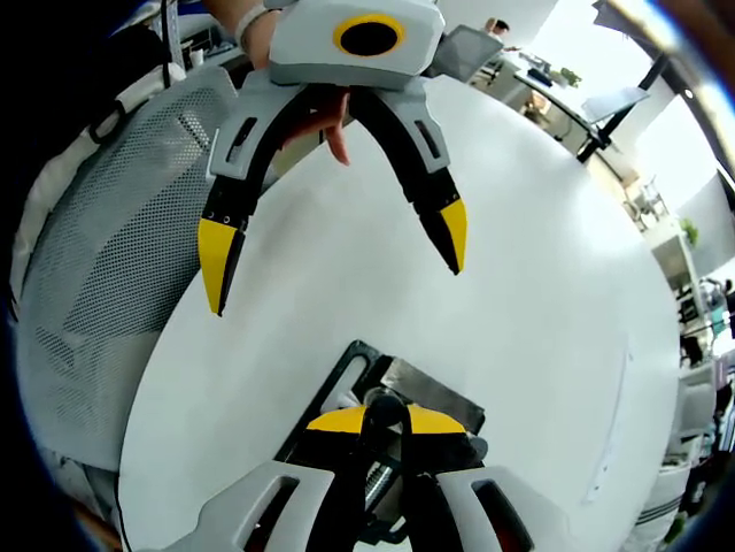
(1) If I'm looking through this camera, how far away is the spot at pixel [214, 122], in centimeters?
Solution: Around 15.6cm.
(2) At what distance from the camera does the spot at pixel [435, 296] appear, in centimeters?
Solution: Around 22.1cm.
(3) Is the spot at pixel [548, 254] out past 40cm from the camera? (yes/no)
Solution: No.
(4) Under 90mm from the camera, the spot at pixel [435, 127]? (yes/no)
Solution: No.
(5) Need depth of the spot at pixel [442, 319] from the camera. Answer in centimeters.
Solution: Around 21.5cm.
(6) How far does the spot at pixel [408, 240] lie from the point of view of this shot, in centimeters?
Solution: Around 23.5cm.
